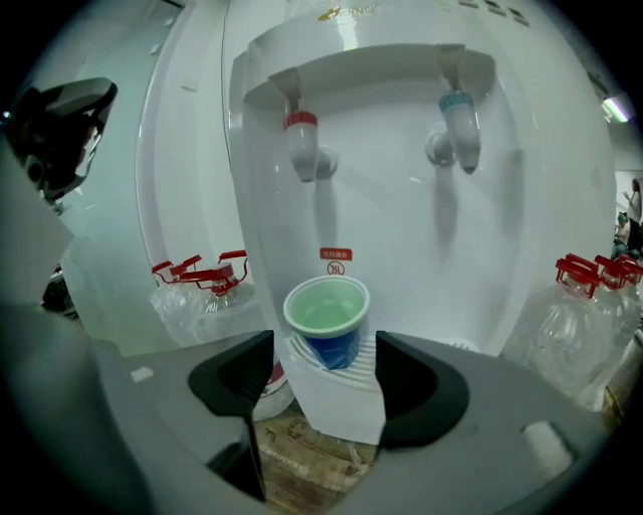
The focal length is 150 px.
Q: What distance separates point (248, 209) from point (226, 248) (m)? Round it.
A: 0.57 m
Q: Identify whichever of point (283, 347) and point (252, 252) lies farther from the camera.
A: Point (283, 347)
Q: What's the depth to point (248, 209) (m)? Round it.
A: 0.15 m
